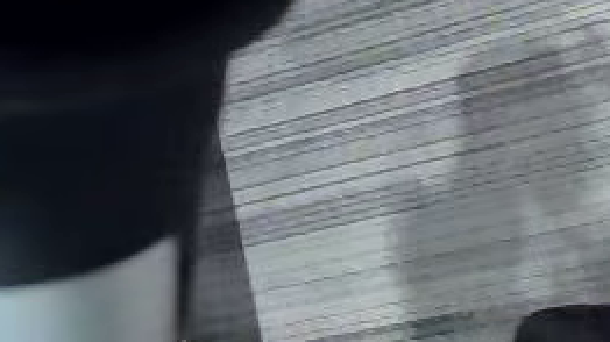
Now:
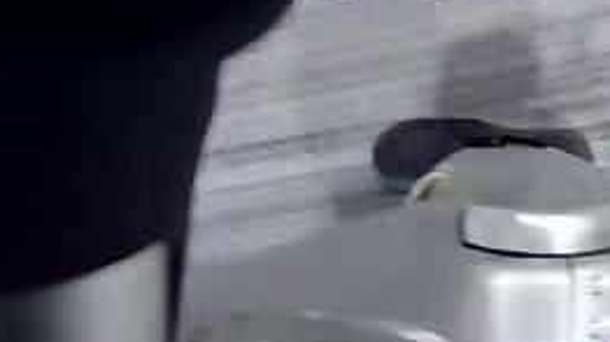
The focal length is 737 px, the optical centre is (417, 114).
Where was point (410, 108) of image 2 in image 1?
[547, 289]
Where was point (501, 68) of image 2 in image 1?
out of view
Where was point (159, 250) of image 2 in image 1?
on the gripper
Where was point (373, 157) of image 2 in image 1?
out of view
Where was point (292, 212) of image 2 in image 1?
out of view
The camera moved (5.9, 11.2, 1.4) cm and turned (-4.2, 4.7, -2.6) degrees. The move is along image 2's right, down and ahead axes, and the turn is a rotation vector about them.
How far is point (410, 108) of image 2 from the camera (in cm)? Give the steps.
Same point in image 1: (547, 289)
Lens distortion: small
With the camera's turn undone = (547, 289) rotated by (4.2, -4.7, 2.6) degrees = (477, 235)
Parallax in y = 235 − 108 = 127 px
Pixels from centre = 235 − 114 = 121 px
Depth = (focal length × move down − pixels from centre × move ahead) / parallax = (737 × 11.2 − 121 × 1.4) / 127 = (8254.4 − 169.4) / 127 = 8085 / 127 = 63.7 cm
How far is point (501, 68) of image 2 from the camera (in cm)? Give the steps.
Same point in image 1: out of view, so can't triangulate
Depth by eye ≈ 61.8 cm
